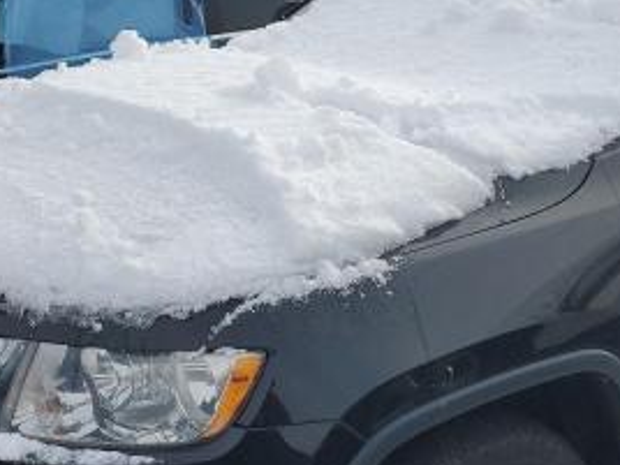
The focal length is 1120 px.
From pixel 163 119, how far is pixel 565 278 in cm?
96

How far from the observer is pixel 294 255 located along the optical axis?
200cm

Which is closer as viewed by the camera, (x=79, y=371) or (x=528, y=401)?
(x=79, y=371)

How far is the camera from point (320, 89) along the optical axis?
282 centimetres

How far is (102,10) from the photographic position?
560 cm

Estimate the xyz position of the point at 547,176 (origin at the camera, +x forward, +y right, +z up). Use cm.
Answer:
(231, 50, 12)

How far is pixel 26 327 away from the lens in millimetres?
2014

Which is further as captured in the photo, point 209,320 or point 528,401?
point 528,401

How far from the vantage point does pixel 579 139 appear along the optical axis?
2.41m

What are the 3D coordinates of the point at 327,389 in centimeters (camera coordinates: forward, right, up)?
(196, 3, -28)

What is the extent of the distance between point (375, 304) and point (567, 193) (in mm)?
555

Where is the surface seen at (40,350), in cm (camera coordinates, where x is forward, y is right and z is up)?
(200, -46, -21)

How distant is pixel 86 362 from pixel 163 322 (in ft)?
0.51

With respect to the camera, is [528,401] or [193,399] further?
[528,401]

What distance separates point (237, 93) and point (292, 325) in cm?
103

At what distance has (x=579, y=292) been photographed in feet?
7.43

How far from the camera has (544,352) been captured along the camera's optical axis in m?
2.22

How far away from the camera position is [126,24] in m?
5.59

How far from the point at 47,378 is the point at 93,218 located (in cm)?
34

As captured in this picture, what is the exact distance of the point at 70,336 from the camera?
1979 millimetres

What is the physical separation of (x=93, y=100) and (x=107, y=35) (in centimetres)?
292
